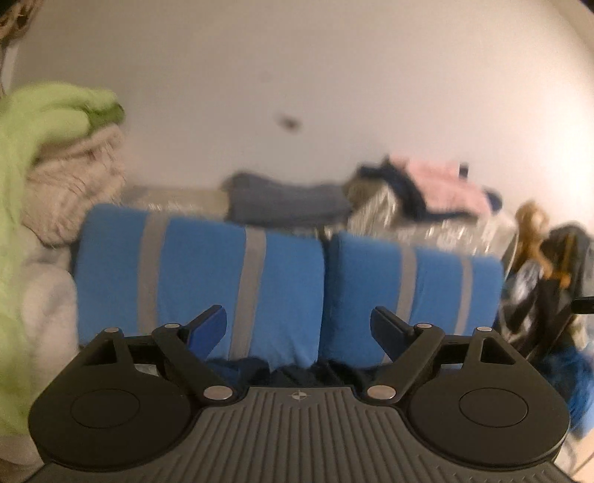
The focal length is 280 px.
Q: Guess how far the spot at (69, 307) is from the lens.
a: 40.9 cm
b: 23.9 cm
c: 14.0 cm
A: a: 40.9 cm
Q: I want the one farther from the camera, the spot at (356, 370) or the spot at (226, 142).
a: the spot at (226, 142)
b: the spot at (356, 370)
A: a: the spot at (226, 142)
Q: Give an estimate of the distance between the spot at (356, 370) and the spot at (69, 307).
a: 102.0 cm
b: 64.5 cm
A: b: 64.5 cm
